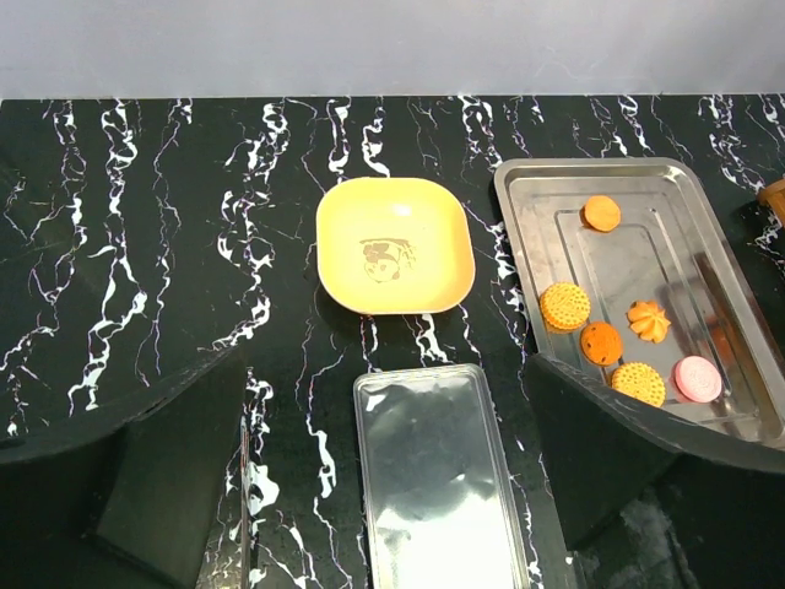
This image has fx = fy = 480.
Input: What direction, left or right, puts the gripper in line with the round pink sandwich cookie?
A) left B) right
Output: B
Input: What direction, left or right, puts the gripper in line with the tray at column 439, row 506?
A) right B) left
Output: A
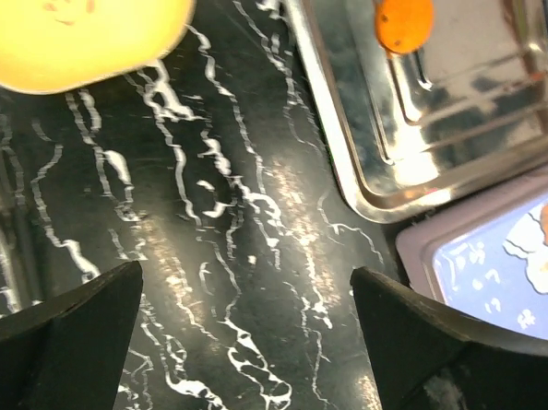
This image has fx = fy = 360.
Input: What direction, left or right, puts the gripper in line with the metal tray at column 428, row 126?
A) left B) right
Output: B
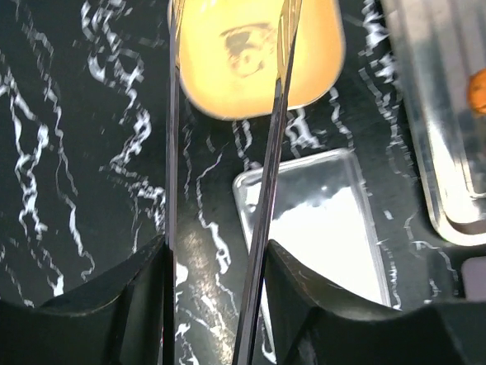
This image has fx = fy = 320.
Input: What direction, left or right, puts the gripper in line with the metal tray at column 322, row 222?
A) left B) right
Output: B
